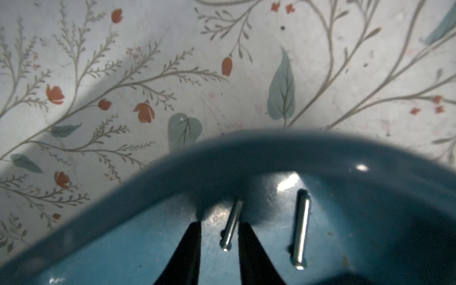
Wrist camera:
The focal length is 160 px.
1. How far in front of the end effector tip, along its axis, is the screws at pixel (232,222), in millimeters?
approx. 5 mm
